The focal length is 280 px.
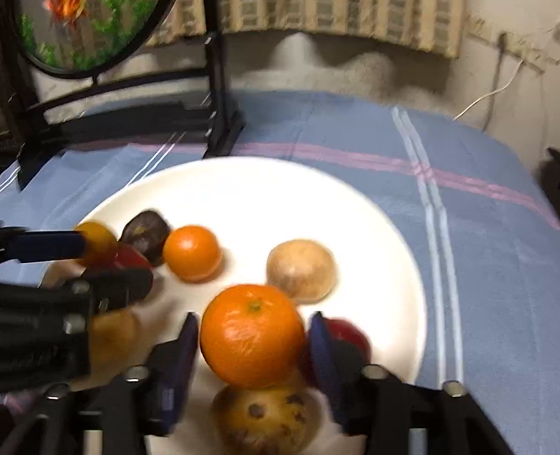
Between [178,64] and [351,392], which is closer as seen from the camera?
[351,392]

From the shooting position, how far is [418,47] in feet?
1.929

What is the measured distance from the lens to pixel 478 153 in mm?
306

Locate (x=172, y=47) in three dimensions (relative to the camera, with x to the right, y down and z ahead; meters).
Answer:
(-0.365, -0.658, 0.813)

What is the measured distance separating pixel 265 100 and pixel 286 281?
0.344m

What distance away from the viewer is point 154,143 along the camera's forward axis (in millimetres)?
347

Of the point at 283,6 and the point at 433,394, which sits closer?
the point at 433,394

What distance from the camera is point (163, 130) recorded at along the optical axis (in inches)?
12.44

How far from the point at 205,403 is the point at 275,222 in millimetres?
141

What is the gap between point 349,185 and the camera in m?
0.252

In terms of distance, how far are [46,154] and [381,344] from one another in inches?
21.07

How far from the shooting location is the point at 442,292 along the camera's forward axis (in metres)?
0.172

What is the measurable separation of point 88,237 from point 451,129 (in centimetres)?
45.8

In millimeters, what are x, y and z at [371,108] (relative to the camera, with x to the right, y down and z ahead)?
(139, -180, 383)

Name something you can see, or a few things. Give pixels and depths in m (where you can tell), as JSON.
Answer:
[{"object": "spotted brown fruit", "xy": [263, 421], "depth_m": 0.096}, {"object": "round goldfish panel", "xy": [94, 8]}, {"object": "blue cloth", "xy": [489, 233], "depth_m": 0.205}, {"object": "tangerine", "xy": [252, 335], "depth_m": 0.089}, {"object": "white plate", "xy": [305, 196], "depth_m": 0.225}]

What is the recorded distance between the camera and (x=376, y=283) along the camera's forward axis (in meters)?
0.173

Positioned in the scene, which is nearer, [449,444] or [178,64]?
[449,444]

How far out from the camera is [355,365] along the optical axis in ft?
0.251
